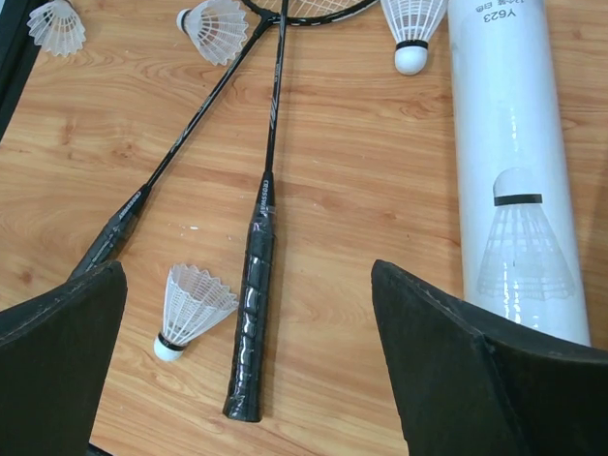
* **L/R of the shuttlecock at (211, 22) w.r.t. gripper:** left
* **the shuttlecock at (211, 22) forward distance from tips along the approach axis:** 32.8 cm
